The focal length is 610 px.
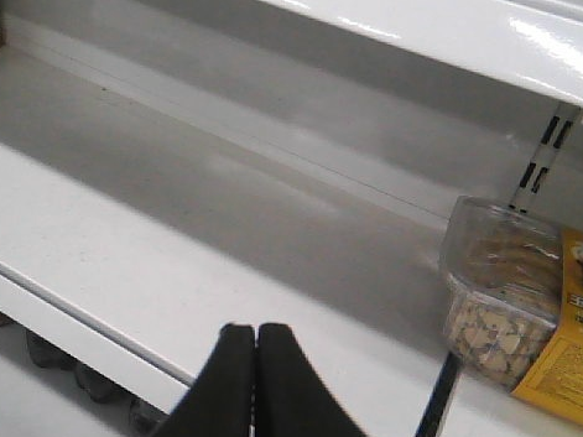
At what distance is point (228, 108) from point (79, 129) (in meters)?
0.177

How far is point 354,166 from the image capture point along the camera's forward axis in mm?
691

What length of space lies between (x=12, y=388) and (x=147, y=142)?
343mm

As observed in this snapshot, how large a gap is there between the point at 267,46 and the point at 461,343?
1.253 ft

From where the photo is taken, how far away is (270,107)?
710 millimetres

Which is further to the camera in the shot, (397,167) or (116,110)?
(116,110)

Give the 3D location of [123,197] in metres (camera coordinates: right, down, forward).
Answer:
(-0.169, -0.021, 0.609)

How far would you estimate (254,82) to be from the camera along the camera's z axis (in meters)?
0.706

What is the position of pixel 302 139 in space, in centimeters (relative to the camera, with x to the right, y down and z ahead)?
(1.3, -9.2, 70.8)

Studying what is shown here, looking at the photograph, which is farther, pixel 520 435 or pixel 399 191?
pixel 399 191

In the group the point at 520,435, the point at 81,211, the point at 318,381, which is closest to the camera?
the point at 318,381

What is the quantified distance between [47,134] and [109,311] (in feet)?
1.002

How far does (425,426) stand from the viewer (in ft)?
1.478

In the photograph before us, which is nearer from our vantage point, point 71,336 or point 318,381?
point 318,381

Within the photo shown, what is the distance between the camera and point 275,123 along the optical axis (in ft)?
2.349

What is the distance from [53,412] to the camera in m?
0.719

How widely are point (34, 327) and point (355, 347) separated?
0.252 m

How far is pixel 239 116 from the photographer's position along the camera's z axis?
0.735m

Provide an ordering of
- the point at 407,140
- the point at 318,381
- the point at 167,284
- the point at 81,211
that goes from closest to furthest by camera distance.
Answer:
the point at 318,381, the point at 167,284, the point at 81,211, the point at 407,140

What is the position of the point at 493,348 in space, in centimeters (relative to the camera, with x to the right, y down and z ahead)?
(14.9, 9.7, 46.7)

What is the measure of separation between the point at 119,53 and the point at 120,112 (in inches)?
3.12

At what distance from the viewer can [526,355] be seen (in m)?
0.451

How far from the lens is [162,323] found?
471mm
